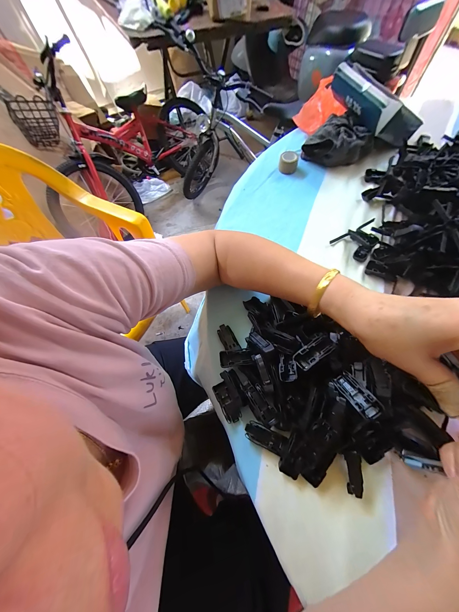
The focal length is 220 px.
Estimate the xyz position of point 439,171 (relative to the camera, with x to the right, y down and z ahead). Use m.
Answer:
(0.366, -0.235, 0.375)

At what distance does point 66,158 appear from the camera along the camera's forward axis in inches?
47.65

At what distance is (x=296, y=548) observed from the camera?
0.217 m

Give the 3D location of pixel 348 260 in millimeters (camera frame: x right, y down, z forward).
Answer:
(198, -76, 359)

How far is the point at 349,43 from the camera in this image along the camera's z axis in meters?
1.379

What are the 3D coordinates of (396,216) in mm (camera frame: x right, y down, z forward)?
(315, -169, 407)

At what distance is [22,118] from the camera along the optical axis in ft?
3.605

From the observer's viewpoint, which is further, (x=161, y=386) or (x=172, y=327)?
(x=172, y=327)

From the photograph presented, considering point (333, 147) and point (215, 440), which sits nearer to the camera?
point (333, 147)

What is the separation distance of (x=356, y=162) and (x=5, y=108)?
1712 millimetres

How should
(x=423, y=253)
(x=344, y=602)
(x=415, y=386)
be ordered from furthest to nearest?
(x=423, y=253), (x=415, y=386), (x=344, y=602)

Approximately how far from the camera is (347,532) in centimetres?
21.3

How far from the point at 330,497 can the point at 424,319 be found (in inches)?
8.23

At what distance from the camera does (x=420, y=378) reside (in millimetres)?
169

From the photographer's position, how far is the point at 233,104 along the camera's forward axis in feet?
7.136

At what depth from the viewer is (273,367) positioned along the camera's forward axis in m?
0.252

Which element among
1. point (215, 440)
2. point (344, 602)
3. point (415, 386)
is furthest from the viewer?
point (215, 440)

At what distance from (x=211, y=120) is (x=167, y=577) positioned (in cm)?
169.9

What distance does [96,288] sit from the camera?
184mm

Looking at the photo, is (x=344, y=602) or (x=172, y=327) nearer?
(x=344, y=602)

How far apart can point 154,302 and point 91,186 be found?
1.545 meters

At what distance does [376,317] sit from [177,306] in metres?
1.123

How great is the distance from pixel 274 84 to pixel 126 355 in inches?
103.96
